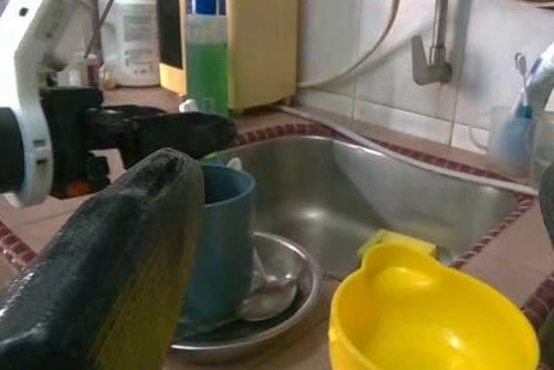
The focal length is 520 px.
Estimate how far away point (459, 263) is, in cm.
46.0
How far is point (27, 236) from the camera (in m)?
0.46
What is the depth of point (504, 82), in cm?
71.7
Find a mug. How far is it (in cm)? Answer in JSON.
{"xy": [223, 257], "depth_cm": 33.2}
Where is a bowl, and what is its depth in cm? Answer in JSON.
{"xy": [434, 353], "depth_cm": 30.0}
